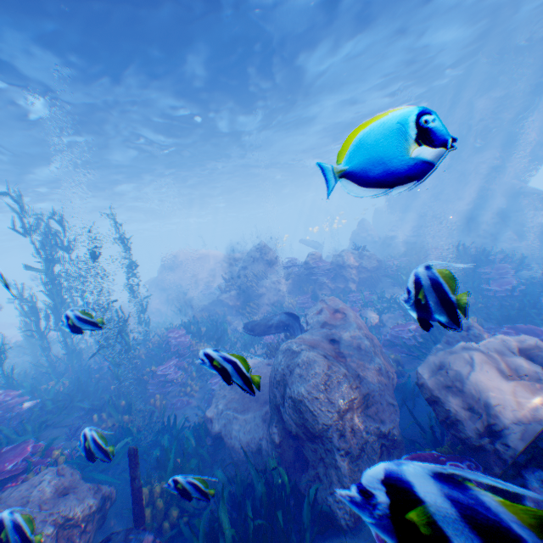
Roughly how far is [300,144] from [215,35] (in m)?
15.0

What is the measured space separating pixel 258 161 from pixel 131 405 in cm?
2431

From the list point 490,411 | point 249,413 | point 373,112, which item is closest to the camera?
point 490,411

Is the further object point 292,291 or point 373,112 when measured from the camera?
point 373,112

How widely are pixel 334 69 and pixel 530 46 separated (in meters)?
10.1

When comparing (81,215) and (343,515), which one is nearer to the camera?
(343,515)

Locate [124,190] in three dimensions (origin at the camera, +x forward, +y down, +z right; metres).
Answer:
(27.66, -8.25, -14.99)

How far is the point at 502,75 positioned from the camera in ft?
53.7

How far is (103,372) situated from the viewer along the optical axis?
11.3 metres

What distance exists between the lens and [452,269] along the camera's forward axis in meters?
12.7

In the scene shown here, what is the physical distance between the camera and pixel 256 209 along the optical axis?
199 feet

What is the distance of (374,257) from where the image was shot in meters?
14.4

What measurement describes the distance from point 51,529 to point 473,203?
2503 cm

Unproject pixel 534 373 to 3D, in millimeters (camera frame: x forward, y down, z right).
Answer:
(4184, 1575, 4059)

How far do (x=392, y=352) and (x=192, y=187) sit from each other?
29.1 metres

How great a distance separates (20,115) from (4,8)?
6.40 metres

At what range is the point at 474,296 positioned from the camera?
10.8m

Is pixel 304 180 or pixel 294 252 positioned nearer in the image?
pixel 304 180

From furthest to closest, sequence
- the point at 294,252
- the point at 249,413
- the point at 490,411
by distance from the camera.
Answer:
the point at 294,252 → the point at 249,413 → the point at 490,411

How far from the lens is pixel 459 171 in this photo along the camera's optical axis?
20750 millimetres

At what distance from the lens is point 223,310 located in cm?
1500

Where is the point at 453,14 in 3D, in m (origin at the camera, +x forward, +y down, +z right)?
(12.04, -11.38, 8.07)

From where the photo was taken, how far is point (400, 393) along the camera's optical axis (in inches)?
301
